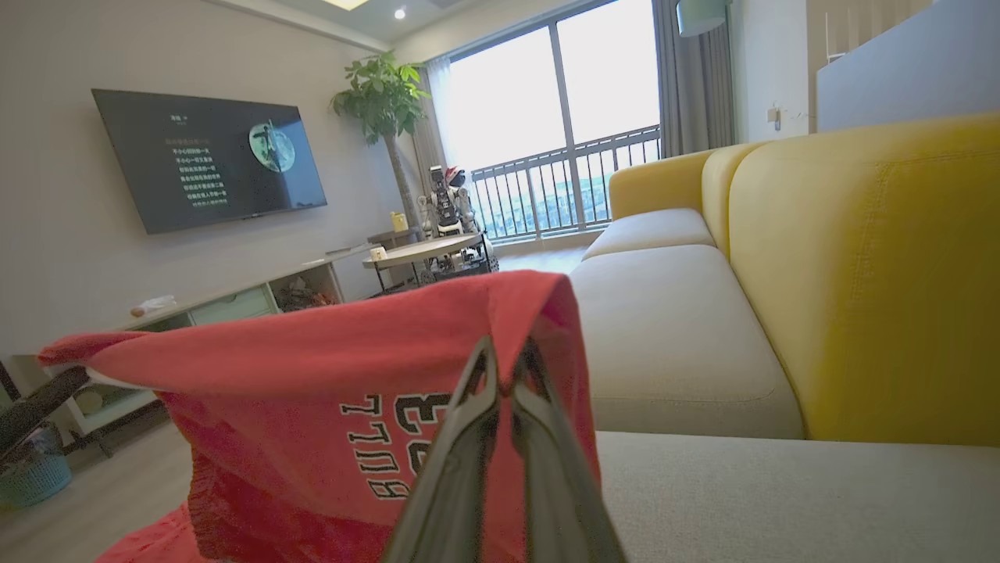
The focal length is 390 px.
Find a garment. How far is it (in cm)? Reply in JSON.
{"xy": [338, 360], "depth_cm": 13.9}
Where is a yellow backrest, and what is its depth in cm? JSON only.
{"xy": [866, 204], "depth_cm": 40.7}
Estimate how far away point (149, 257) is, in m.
1.839
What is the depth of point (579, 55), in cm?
313.2
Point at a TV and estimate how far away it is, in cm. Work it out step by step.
Pixel: (216, 163)
Edge pixels: (120, 162), (304, 131)
Size in the image = sqrt((304 - 120)^2 + (162 - 131)^2) = 187 px
Physical size ≈ 104.6 cm
Depth = focal length * physical size / size in the image = 390 * 104.6 / 187 = 218.1 cm
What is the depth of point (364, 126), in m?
3.051
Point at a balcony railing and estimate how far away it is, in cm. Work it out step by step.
Pixel: (529, 204)
Edge pixels: (562, 148), (581, 229)
Size in the image = sqrt((581 - 562)^2 + (229 - 148)^2) = 83 px
Physical size ≈ 72.5 cm
Depth = focal length * physical size / size in the image = 390 * 72.5 / 83 = 340.7 cm
